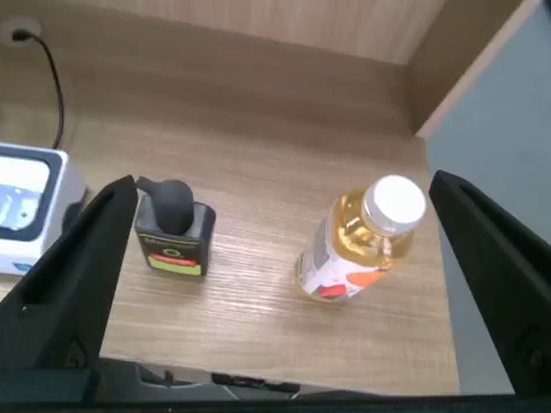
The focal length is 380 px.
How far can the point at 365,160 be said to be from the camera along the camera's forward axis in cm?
52.3

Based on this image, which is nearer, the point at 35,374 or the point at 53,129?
the point at 35,374

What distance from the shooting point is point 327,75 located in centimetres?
57.5

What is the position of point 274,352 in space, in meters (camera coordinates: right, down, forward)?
(-0.001, 0.150, 0.384)

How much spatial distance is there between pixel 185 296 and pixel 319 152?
25.9 centimetres

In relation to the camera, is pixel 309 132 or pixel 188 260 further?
pixel 309 132

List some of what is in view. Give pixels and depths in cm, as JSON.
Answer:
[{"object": "pump bottle", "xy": [173, 234], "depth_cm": 30.6}, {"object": "drink bottle", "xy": [363, 240], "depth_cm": 29.8}]

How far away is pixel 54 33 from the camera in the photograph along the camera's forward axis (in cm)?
50.1

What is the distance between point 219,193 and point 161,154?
0.291ft

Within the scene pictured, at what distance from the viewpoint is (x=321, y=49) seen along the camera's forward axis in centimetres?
59.3

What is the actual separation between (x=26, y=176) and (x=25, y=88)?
6.83 inches

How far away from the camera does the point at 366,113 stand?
56.0cm

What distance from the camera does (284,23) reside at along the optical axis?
0.553 meters

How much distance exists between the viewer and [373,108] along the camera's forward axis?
56.6cm

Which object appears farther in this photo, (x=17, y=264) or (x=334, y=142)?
(x=334, y=142)

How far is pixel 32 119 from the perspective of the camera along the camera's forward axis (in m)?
0.438

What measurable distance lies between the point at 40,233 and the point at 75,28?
0.339m

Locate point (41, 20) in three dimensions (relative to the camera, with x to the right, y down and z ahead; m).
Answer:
(-0.331, -0.264, 0.507)
